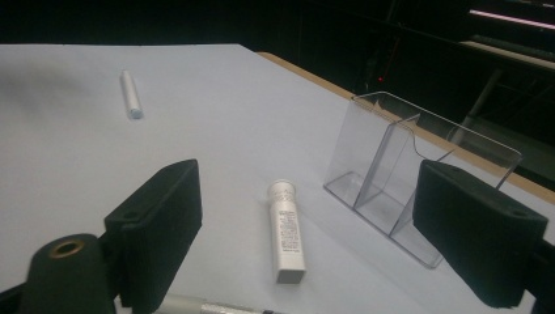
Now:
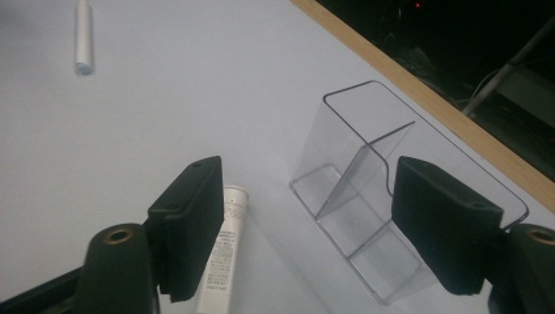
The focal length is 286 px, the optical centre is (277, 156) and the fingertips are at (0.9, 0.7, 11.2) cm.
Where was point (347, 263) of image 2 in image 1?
[388, 240]
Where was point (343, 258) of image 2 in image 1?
[384, 236]
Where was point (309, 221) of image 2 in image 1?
[347, 212]
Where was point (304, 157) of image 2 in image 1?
[332, 166]
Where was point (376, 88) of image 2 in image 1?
[385, 96]
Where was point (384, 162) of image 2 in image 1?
[411, 134]
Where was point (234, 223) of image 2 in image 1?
[292, 205]
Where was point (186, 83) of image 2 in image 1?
[217, 121]
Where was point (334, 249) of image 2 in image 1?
[374, 230]
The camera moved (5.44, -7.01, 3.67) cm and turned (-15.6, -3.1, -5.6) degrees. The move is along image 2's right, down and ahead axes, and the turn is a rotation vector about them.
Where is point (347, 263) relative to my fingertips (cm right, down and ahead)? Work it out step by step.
In image 1: (388, 240)
Lens distortion: small
Corrected for the turn = (388, 240) rotated by (15.6, 3.1, 5.6) degrees = (396, 172)
Parallax in y = 172 - 263 = -91 px
Pixels from centre = 172 - 156 = 16 px
Depth = (focal length * move down - pixels from centre * move ahead) / parallax = (286 * (-7.01) - 16 * 3.67) / (-91) = (-2004.86 - 58.72) / (-91) = -2063.58 / (-91) = 22.7 cm
Right of the camera = (x - centre x) * depth / focal length = (347 - 277) * 22.7 / 286 = 5.6 cm
Down from the camera = (y - centre y) * depth / focal length = (263 - 156) * 22.7 / 286 = 8.5 cm
From the fingertips = (right, down, depth) - fingertips = (5.6, 8.5, 22.7) - (0.9, 0.7, 11.2) = (4.7, 7.8, 11.5) cm
Between the fingers? no
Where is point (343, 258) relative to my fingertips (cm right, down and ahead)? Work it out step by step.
In image 1: (384, 236)
Lens distortion: small
Corrected for the turn = (384, 236) rotated by (15.6, 3.1, 5.6) degrees = (393, 168)
Parallax in y = 168 - 258 = -90 px
Pixels from centre = 168 - 156 = 12 px
Depth = (focal length * move down - pixels from centre * move ahead) / parallax = (286 * (-7.01) - 12 * 3.67) / (-90) = (-2004.86 - 44.04) / (-90) = -2048.9 / (-90) = 22.8 cm
Right of the camera = (x - centre x) * depth / focal length = (343 - 277) * 22.8 / 286 = 5.3 cm
Down from the camera = (y - centre y) * depth / focal length = (258 - 156) * 22.8 / 286 = 8.1 cm
From the fingertips = (right, down, depth) - fingertips = (5.3, 8.1, 22.8) - (0.9, 0.7, 11.2) = (4.4, 7.4, 11.6) cm
Between the fingers? no
